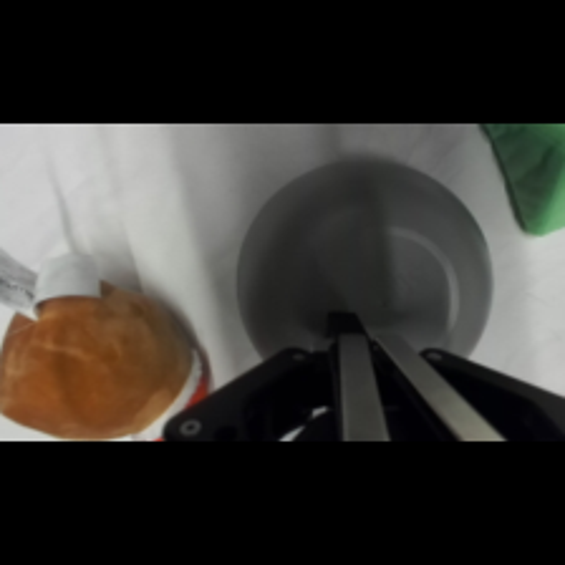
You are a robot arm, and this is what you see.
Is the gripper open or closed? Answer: The gripper looks closed or nearly closed.
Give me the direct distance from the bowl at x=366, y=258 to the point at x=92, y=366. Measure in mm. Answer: 152 millimetres.
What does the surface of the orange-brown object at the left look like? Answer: Creased and wrinkled
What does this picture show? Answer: A gripper reaches over a round grey bowl on a white surface, with a wrinkled orange-brown object at the left and something green in the top right corner.
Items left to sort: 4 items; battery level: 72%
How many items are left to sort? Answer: 4 items
